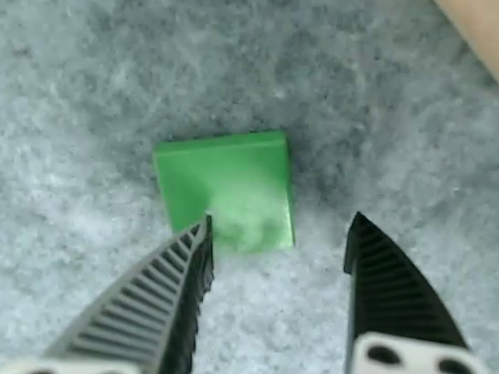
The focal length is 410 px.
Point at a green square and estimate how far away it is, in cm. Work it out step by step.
Pixel: (231, 177)
Opposite edges: (165, 201), (290, 188)
Size in the image = sqrt((290 - 165)^2 + (201 - 188)^2) = 126 px
Physical size ≈ 3.6 cm
Depth = focal length * physical size / size in the image = 410 * 3.6 / 126 = 11.7 cm
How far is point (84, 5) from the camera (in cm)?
10.5
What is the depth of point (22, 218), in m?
0.132
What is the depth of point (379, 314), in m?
0.086
